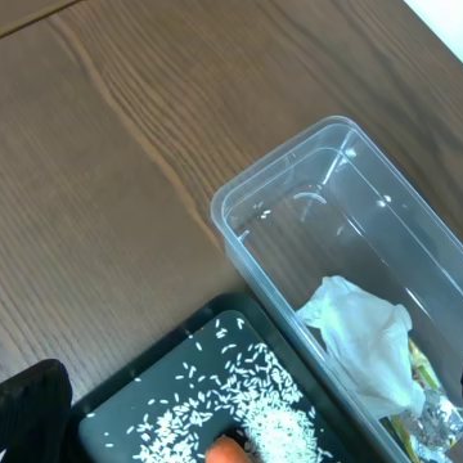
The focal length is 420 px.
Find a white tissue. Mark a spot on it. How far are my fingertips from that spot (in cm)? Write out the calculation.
Where the fingertips would meet: pixel (262, 379), depth ≈ 9.5 cm
White tissue: pixel (363, 323), depth ≈ 35.8 cm
Ahead = object depth - fingertip depth = 35.8 - 9.5 = 26.3 cm
Right of the fingertips ≈ 8.4 cm
Down from the fingertips ≈ 4.5 cm
Total distance = √(ahead² + right² + down²) = √(26.3² + 8.4² + 4.5²) = 28.0 cm
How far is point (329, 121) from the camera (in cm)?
33.4
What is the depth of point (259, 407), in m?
0.345
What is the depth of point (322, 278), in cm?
38.6
